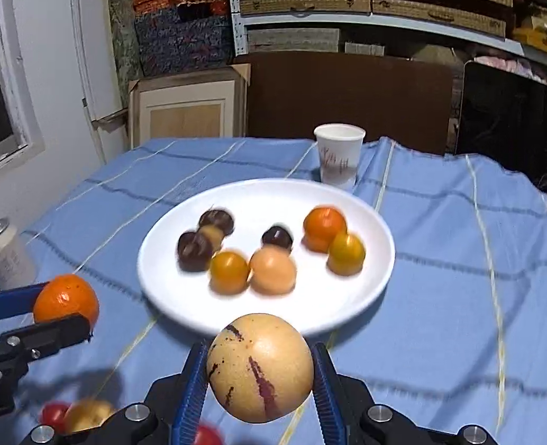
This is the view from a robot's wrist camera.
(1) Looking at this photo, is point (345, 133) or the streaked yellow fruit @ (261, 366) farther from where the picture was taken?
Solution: Point (345, 133), it's more distant.
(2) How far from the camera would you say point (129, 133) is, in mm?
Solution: Roughly 1521 millimeters.
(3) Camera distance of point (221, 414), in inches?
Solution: 8.0 inches or so.
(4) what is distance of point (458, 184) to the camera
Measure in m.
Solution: I'd estimate 0.468 meters.
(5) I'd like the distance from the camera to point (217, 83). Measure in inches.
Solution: I'd say 52.0 inches.
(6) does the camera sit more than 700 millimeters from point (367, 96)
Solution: Yes.
